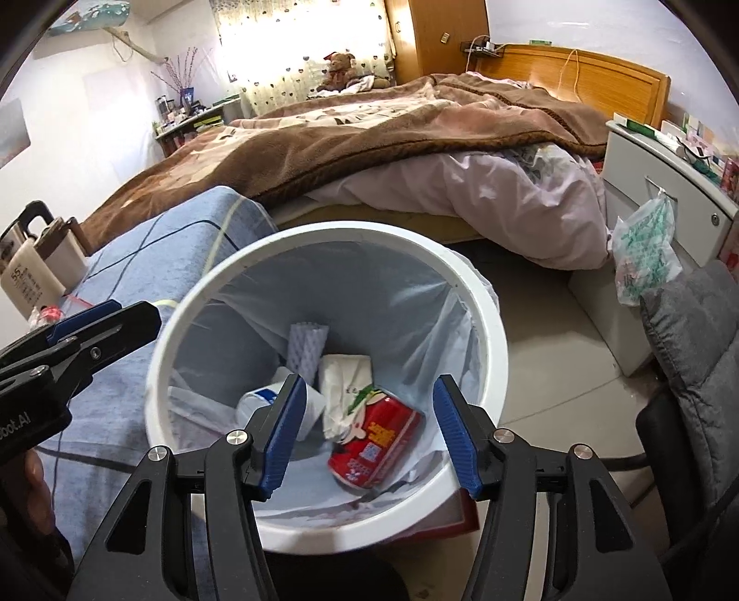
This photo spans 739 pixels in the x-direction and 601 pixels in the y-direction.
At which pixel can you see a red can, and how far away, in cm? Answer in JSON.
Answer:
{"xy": [374, 438], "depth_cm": 21.2}

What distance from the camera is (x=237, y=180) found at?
518mm

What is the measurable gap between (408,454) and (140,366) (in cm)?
23.3

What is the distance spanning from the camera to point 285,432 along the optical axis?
0.086m

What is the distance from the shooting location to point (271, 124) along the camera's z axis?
112.1cm

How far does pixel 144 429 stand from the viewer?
14.0 cm

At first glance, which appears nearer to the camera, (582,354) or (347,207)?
(347,207)

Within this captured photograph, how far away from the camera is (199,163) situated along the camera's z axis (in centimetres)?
84.7

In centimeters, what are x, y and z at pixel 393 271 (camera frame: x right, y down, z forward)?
(2.2, -3.3, 23.6)

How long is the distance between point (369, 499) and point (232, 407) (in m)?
0.141

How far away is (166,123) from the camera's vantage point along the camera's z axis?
1603 mm

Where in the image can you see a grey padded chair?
[693, 351]

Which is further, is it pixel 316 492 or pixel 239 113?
pixel 239 113

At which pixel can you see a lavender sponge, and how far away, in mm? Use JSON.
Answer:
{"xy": [306, 345], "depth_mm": 270}

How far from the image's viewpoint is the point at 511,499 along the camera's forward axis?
0.051 meters

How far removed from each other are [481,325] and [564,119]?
2.870 ft

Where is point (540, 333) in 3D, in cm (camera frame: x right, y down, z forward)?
(49.2, 6.1, 70.6)

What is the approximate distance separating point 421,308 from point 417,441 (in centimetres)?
11.2

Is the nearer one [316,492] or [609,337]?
[316,492]

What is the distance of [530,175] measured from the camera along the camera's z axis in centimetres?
51.6
